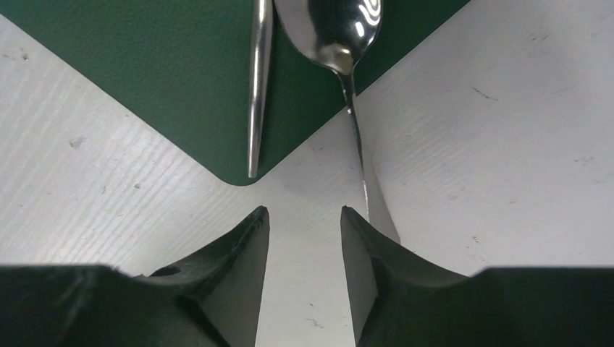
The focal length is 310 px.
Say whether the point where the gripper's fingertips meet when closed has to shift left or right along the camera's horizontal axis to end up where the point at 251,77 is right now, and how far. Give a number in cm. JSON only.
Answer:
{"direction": "left", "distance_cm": 2.2}

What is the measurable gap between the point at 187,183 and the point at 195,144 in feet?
0.09

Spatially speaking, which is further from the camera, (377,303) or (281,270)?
(281,270)

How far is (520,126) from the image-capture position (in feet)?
0.47

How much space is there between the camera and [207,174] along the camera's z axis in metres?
0.17

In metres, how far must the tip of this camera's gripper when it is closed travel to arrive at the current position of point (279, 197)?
0.03

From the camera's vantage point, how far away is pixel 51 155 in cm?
16.6

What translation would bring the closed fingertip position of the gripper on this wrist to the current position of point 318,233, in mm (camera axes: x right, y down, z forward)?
(8, 17, 39)

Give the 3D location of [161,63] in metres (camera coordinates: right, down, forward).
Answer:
(-0.063, -0.048, 0.134)

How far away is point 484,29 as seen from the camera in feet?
0.40

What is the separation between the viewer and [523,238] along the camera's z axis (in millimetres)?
180

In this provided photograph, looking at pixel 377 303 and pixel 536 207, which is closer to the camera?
pixel 377 303

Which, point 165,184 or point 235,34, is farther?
point 165,184

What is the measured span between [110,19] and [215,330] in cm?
12.8

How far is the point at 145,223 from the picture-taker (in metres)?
0.19

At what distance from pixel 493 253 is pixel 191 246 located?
18.8 centimetres

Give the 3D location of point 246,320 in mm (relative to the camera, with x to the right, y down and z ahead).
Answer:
(-18, 44, 94)

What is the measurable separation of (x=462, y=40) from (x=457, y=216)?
3.73 inches

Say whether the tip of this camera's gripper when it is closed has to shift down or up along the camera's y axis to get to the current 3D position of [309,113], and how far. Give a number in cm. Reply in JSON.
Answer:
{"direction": "up", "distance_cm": 4.7}

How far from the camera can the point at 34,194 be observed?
18.3cm

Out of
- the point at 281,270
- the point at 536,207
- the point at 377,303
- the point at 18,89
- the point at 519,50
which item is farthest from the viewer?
the point at 281,270

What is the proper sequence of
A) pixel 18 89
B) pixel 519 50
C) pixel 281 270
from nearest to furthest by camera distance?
pixel 519 50 → pixel 18 89 → pixel 281 270

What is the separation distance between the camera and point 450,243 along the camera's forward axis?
186mm

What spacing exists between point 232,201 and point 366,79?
9.8 centimetres

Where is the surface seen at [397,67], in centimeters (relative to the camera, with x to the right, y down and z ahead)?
(3.8, -4.6, 13.1)

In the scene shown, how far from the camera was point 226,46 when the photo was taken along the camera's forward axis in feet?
0.42

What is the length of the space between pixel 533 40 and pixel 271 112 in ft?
0.36
